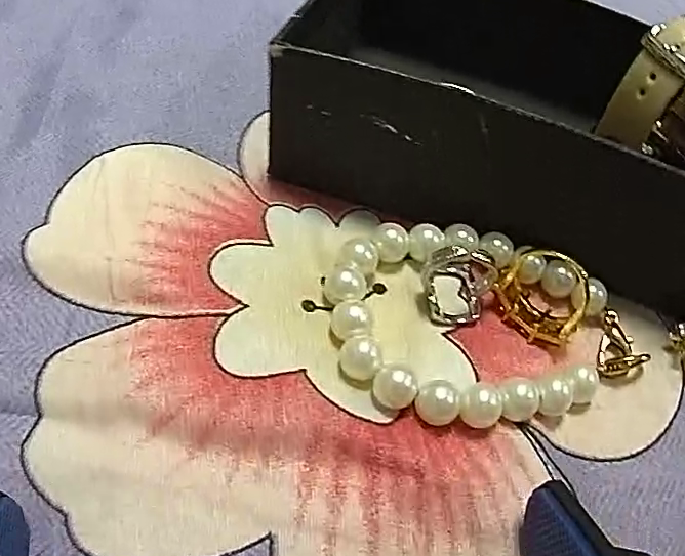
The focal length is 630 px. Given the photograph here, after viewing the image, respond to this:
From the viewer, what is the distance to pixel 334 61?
143mm

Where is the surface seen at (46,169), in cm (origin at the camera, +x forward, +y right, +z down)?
(16.2, -8.2, -3.2)

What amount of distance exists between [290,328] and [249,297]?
12mm

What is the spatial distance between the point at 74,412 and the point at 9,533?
1.23 inches

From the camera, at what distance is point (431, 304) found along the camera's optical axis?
0.15 metres

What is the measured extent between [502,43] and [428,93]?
0.09 metres

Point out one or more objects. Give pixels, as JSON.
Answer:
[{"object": "pearl bracelet", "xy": [418, 328]}]

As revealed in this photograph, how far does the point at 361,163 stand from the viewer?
0.16 m

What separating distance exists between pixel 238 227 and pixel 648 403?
113 mm

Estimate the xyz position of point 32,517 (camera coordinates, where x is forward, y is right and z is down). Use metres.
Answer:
(0.104, -0.059, 0.046)

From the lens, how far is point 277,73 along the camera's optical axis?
150mm

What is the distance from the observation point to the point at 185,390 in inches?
5.00

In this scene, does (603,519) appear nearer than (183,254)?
Yes

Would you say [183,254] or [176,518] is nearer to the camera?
[176,518]

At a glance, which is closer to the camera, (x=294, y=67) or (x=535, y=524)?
(x=535, y=524)

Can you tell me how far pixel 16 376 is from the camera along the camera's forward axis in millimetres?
122

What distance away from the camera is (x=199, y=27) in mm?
219

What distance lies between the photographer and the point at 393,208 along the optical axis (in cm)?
16.9
